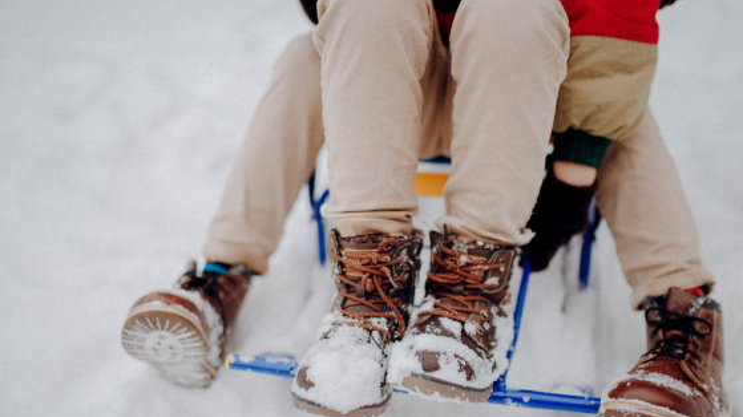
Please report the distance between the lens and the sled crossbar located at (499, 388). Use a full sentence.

The sled crossbar located at (499, 388) appears at a camera distance of 71.6 centimeters.

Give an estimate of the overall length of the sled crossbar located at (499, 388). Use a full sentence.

From one end to the other, the sled crossbar located at (499, 388) is roughly 47.6 centimeters.

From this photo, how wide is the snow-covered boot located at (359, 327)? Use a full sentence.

The width of the snow-covered boot located at (359, 327) is 9.7 centimeters.

